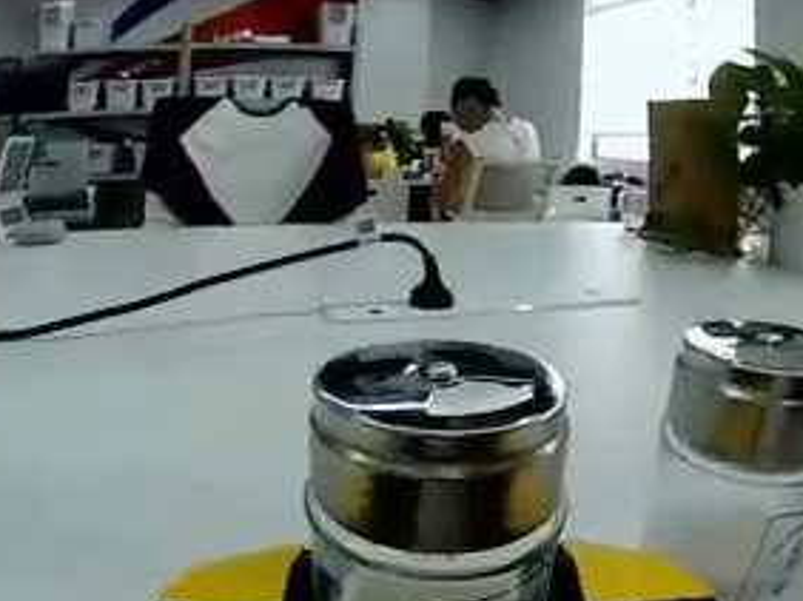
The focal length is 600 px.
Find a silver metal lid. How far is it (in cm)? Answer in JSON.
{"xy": [439, 437], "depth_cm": 7.9}
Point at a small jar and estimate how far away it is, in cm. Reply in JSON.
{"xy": [756, 408], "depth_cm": 10.7}
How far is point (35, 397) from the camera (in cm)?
26.5
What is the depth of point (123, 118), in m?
4.312
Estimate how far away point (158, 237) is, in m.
0.836
